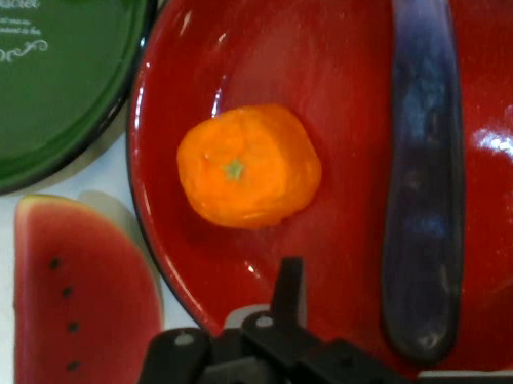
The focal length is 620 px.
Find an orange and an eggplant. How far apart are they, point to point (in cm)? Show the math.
Orange: at (248, 166), depth ~ 27.9 cm
Eggplant: at (420, 176), depth ~ 27.3 cm
Gap across the image ~ 7.6 cm
Depth gap = 27.9 - 27.3 = 0.6 cm
Distance = sqrt(gap across the image**2 + depth gap**2) = sqrt(7.6**2 + 0.6**2) = 7.6 cm
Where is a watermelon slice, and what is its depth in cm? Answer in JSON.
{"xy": [80, 309], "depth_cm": 29.4}
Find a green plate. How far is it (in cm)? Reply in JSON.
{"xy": [58, 75], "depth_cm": 35.2}
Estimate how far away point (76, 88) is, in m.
0.349
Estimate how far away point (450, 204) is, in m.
0.271
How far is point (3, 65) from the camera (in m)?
0.361
